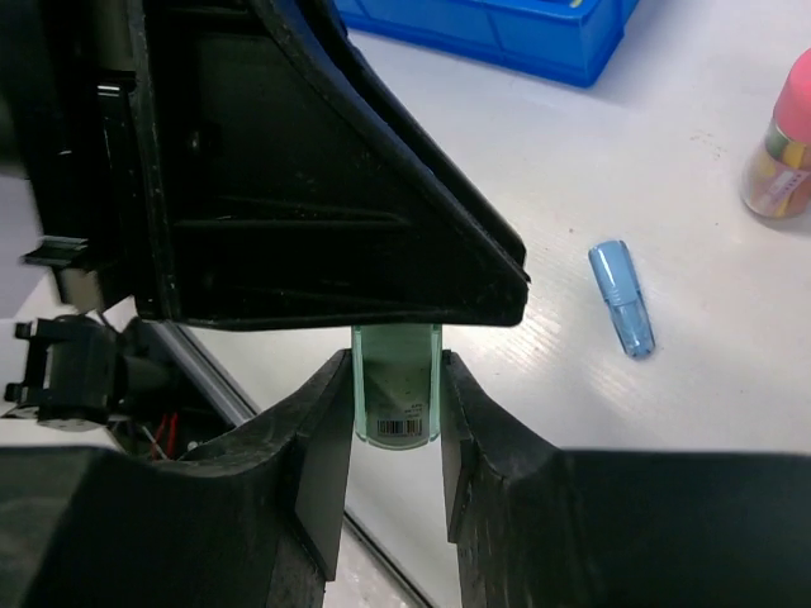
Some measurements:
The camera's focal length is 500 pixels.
Q: What is the longest dimension of the blue marker? Give it in cm.
A: About 8.5 centimeters.
Q: how wide would u say the blue marker is
Give it in cm.
A: 2.2 centimeters
Q: Give me the range from the camera to the bright blue rectangular plastic tray. Give it in cm.
A: Depth: 37.3 centimeters.
